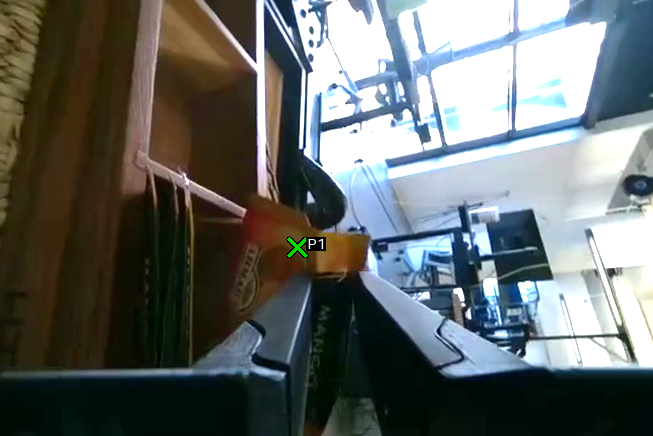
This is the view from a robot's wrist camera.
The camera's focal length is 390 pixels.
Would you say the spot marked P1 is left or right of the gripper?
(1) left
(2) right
1
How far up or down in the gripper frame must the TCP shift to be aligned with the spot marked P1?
Up by 11 millimeters
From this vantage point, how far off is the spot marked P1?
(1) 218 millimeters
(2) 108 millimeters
2
